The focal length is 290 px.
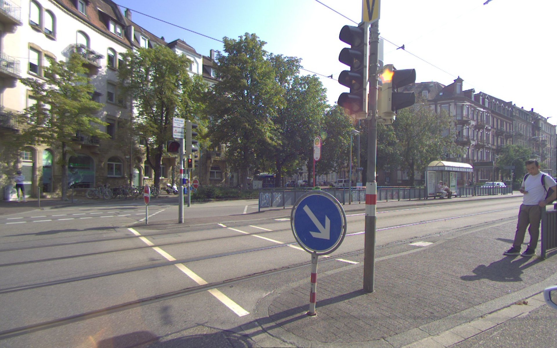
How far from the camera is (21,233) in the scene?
7430 millimetres

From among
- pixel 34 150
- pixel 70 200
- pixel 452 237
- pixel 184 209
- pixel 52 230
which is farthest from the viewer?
pixel 34 150

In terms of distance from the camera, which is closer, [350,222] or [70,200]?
[350,222]

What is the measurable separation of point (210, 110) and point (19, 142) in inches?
470

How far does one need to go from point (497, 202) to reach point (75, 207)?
2447cm

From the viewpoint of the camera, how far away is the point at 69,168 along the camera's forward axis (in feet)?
79.5

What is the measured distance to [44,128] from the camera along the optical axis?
18.5 metres

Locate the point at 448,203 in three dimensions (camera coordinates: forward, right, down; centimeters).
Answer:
(1744, 1027, 161)

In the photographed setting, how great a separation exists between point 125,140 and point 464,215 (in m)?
30.6

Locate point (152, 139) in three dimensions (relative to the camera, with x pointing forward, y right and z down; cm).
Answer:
(2806, -1263, -345)

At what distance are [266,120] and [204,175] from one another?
62.5 feet

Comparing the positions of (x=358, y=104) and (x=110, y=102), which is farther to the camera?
(x=110, y=102)

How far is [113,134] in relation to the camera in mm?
25710

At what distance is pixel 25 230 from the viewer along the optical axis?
7753 millimetres

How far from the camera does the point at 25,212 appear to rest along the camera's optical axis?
12564mm

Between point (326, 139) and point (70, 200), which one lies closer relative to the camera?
point (70, 200)

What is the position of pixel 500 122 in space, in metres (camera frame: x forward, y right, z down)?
(64.97, 50.09, -11.73)

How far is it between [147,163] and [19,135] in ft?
53.7

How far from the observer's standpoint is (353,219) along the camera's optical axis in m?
10.4

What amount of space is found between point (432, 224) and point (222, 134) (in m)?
18.2

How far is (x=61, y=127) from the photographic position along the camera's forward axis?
17704 millimetres

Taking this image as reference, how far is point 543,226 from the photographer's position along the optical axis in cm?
531

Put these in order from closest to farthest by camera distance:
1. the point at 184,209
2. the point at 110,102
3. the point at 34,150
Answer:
the point at 184,209 → the point at 34,150 → the point at 110,102
